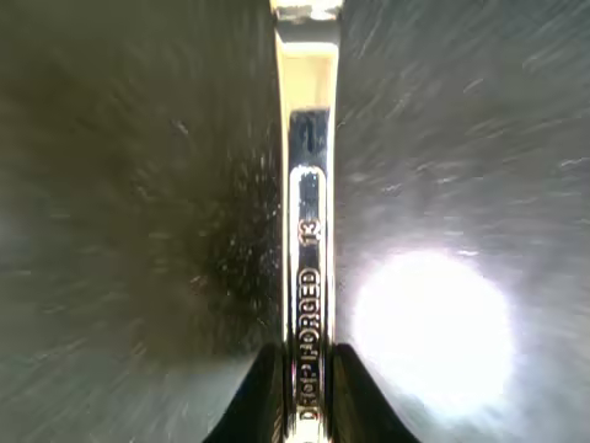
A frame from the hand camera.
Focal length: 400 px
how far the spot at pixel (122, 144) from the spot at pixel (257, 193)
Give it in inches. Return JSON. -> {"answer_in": 2.0}
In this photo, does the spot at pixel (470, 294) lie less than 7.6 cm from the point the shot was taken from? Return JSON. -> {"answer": false}
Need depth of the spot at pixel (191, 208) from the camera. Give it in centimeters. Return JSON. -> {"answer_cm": 14.1}
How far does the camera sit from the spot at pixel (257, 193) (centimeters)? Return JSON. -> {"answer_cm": 14.1}
